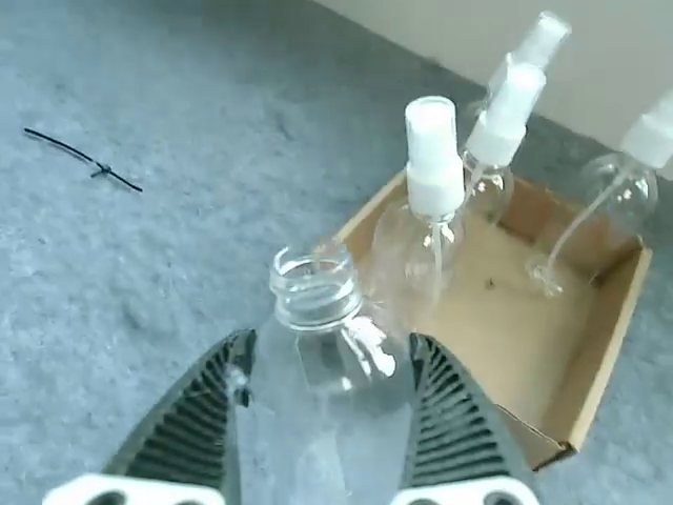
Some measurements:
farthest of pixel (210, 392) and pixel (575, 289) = Pixel (575, 289).
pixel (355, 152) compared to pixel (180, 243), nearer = Pixel (180, 243).
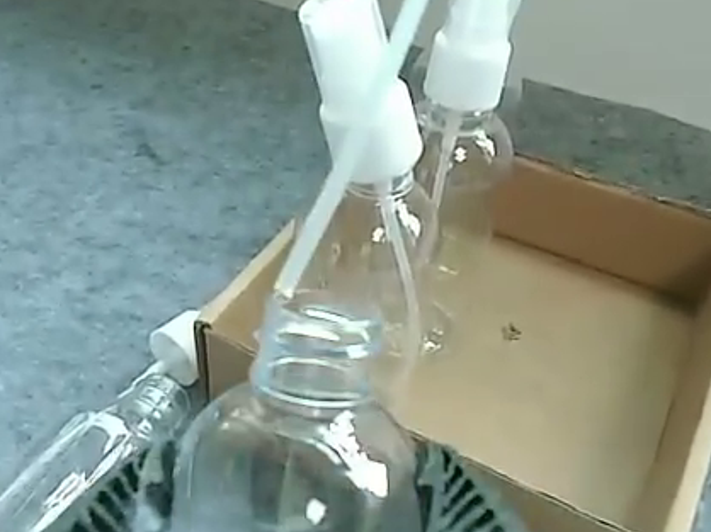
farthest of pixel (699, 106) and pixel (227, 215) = Pixel (699, 106).
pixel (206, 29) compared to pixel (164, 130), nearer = Pixel (164, 130).
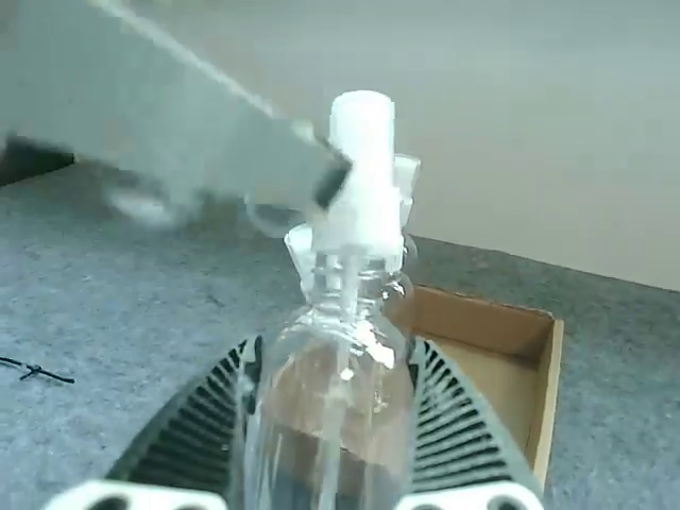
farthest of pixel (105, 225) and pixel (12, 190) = Pixel (12, 190).
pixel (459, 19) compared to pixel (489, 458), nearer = Pixel (489, 458).
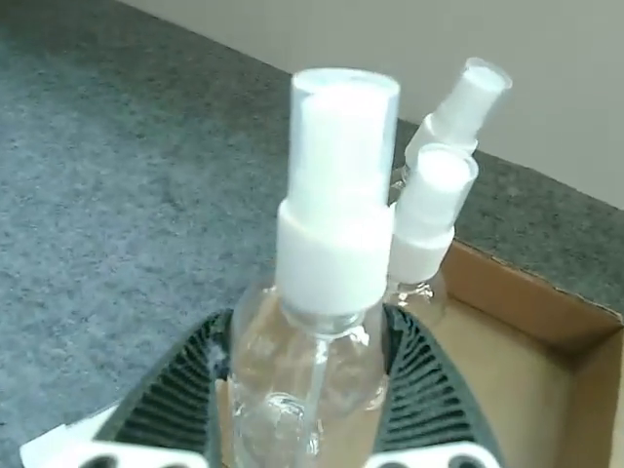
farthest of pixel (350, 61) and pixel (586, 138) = Pixel (350, 61).
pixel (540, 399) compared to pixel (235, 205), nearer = Pixel (540, 399).
